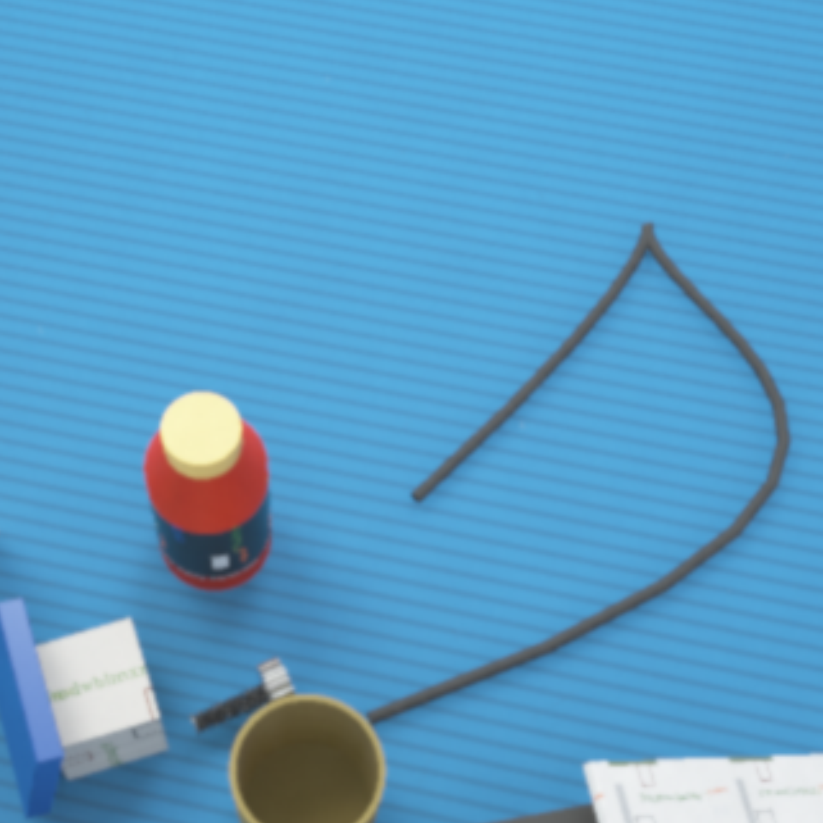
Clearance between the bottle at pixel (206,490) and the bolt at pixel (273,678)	0.040 metres
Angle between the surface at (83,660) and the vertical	90°
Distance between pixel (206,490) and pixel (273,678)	0.089 metres
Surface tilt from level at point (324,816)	0°
